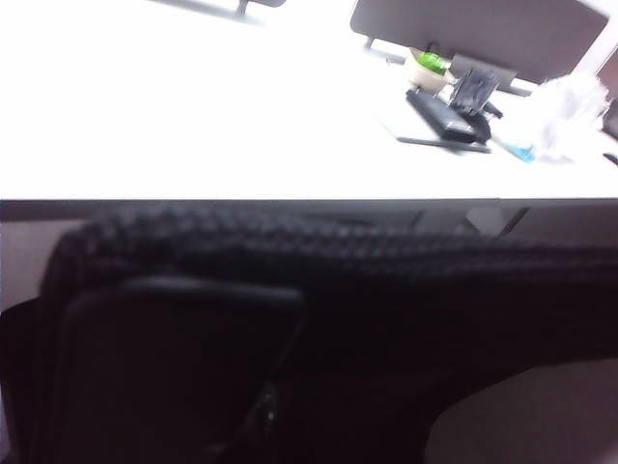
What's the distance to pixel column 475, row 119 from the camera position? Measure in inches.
38.6
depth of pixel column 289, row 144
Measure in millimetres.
618
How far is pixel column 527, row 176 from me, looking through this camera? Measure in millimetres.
944
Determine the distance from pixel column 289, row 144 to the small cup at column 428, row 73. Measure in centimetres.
68.5
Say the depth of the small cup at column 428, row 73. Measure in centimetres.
114.5
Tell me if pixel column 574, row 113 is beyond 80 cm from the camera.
yep
